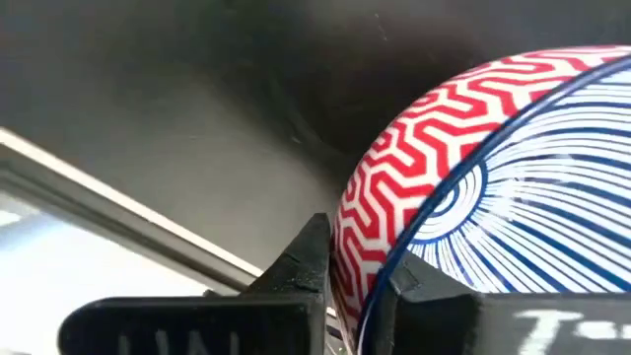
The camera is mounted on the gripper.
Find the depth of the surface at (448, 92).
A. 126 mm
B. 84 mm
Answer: B.
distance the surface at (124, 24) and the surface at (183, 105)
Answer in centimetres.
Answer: 2.9 cm.
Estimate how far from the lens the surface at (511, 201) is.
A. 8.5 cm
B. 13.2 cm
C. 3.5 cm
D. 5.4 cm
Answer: B.
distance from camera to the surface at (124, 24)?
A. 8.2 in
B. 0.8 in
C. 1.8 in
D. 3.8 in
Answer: D.
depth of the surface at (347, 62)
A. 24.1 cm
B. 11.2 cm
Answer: B.
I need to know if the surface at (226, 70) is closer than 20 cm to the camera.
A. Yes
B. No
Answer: A.
